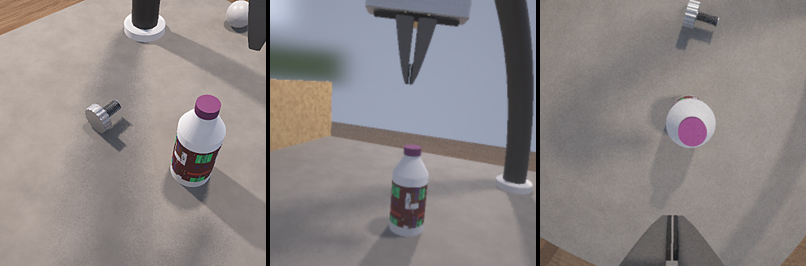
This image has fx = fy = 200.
Query: Which lies at the greater depth: the bottle located at 691,125 or the bolt located at 693,15? Answer in a sentence.
Result: Comparing the bottle located at 691,125 with the bolt located at 693,15, the object at greater depth is the bolt.
Query: How much distance separates the camera from the spot at pixel 731,22, in m? Answer in a sentence.
Result: The spot at pixel 731,22 has a depth from the camera of 0.31 m.
Query: Depth to the spot at pixel 677,29, please. Measure in m. Answer in a sentence.
Result: The spot at pixel 677,29 appears at a camera distance of 0.32 m.
Query: Depth reading at the spot at pixel 770,205, in m? Answer in a sentence.
Result: Relative to the camera, the spot at pixel 770,205 sits at a depth of 0.39 m.
Query: Would you say the spot at pixel 791,49 sits under 0.2 m away from the camera? Reply YES or NO.
Result: NO
Query: Where along the depth axis is the spot at pixel 575,26, counting from the camera, in m? Answer in a sentence.
Result: The range from the camera to the spot at pixel 575,26 is 0.32 m.
Query: how far away is the spot at pixel 617,128 from the camera in this shot
Measure in m. Answer in a sentence.
Result: Seen from the camera, the spot at pixel 617,128 lies at a depth of 0.36 m.
